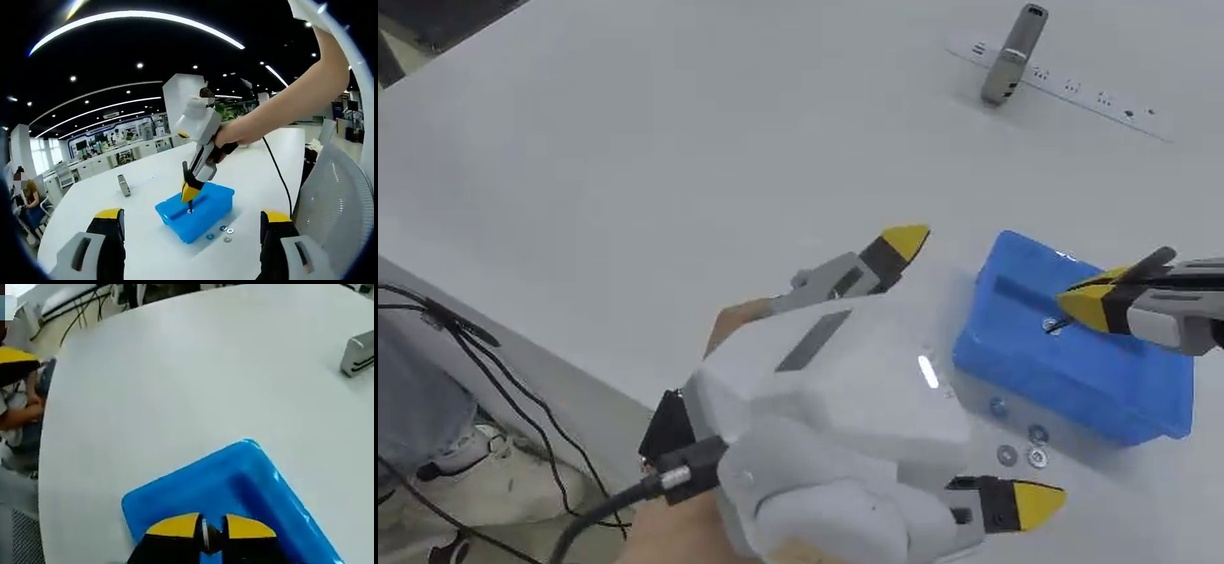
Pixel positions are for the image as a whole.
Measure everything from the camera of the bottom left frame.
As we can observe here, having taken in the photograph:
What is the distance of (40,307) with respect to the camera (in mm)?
2705

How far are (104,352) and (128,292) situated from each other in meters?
0.44

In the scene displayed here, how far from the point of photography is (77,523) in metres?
0.20

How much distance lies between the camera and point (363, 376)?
0.27 m

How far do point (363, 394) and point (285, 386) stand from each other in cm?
13.5

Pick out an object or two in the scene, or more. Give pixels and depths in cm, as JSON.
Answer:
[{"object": "blue container", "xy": [229, 477], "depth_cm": 19.9}]

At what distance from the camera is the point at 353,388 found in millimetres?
255

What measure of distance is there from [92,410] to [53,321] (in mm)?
3913

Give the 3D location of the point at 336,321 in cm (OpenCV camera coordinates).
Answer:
(37.2, -26.0, 39.7)

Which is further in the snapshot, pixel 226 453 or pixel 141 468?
pixel 141 468

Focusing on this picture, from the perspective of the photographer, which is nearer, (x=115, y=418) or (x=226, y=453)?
(x=226, y=453)

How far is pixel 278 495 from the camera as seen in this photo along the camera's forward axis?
15.2 cm

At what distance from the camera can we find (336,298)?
1.656 feet

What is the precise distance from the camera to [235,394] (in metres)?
0.28

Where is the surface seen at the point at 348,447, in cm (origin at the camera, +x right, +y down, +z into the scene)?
(19.1, 3.1, 20.2)

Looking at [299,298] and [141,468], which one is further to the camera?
[299,298]

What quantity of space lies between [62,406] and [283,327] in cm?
45.5

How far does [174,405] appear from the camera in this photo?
28.4 centimetres
